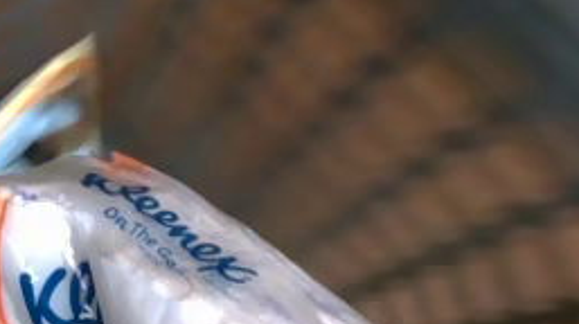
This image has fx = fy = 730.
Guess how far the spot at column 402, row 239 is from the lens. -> 30.0 cm
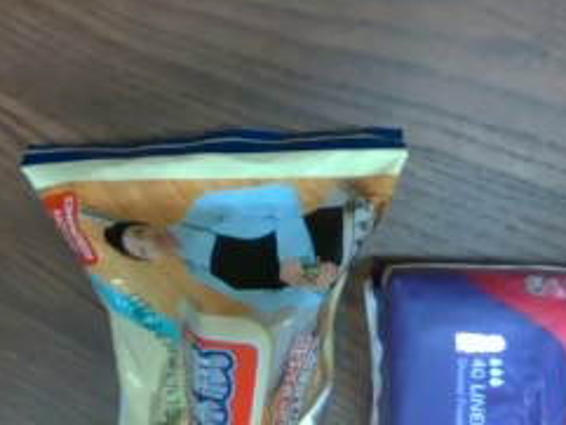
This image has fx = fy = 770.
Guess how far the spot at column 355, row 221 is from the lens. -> 25.4 cm
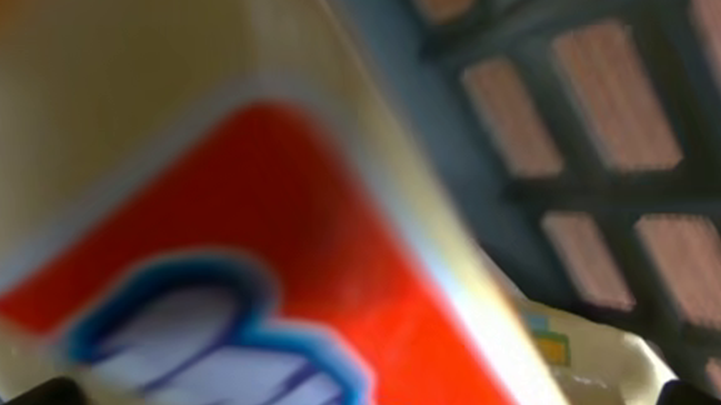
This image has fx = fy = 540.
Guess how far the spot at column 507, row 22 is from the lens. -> 9.0 cm
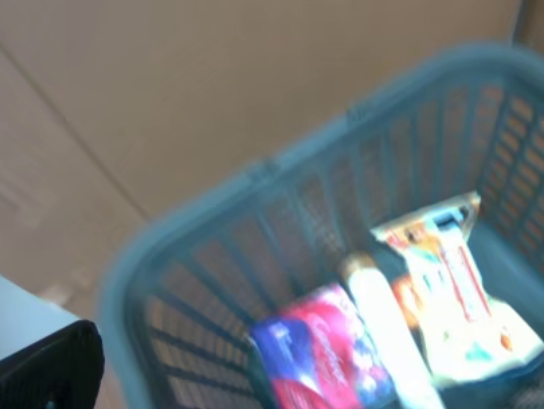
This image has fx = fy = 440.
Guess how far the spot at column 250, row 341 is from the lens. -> 53.4 cm
